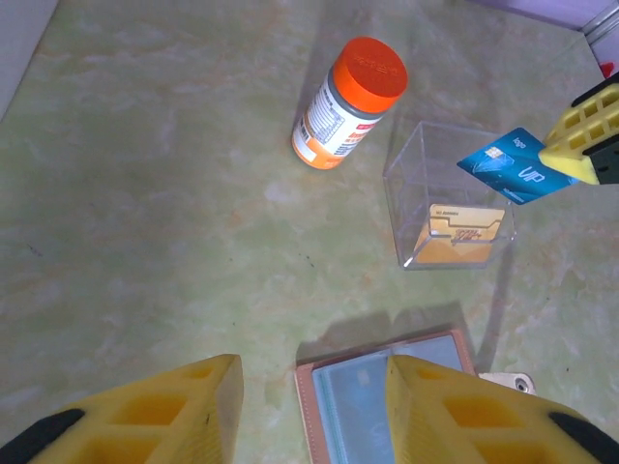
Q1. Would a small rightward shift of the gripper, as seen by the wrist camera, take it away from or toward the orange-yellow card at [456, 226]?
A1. Toward

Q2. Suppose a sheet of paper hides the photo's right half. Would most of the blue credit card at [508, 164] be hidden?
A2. Yes

